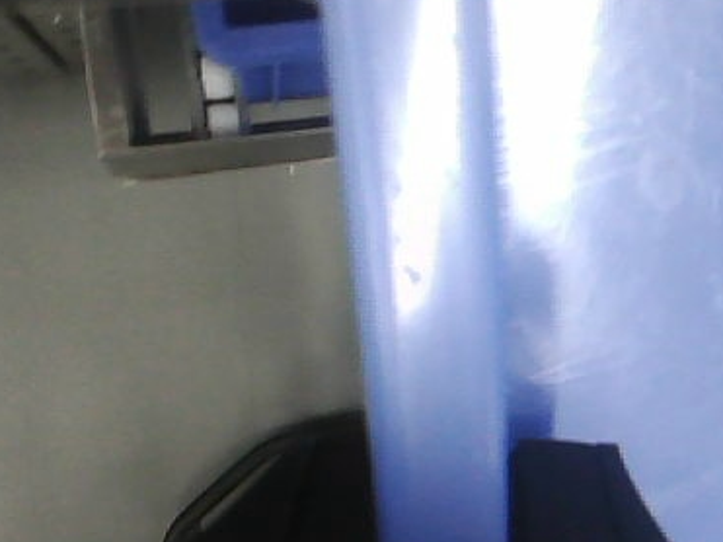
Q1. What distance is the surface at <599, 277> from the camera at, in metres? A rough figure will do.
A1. Looks like 0.14 metres.

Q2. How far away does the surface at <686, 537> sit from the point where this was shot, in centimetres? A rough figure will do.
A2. 16 centimetres.

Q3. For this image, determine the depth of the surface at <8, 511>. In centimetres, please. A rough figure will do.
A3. I'd say 99 centimetres.

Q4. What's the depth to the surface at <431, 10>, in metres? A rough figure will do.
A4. 0.09 metres, roughly.

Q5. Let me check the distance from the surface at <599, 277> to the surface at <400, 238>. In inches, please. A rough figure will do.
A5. approx 2 inches

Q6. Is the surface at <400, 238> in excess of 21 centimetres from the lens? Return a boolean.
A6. False

